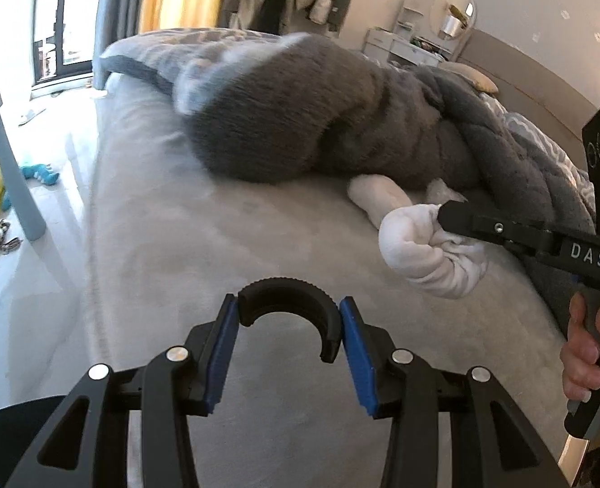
I want to know how far pixel column 340, row 26 is from the camera. Report lengths in centimetres. Just the number.
Answer:
145.8
Give the pixel coordinates of a grey bed sheet.
Answer:
column 210, row 249
Find which of pixel column 293, row 450 and pixel column 345, row 360 lies farther from the camera.
Answer:
pixel column 345, row 360
Give the pixel coordinates of the fur blanket.
Answer:
column 290, row 113
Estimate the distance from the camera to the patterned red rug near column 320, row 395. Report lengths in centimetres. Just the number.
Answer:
No patterned red rug visible.
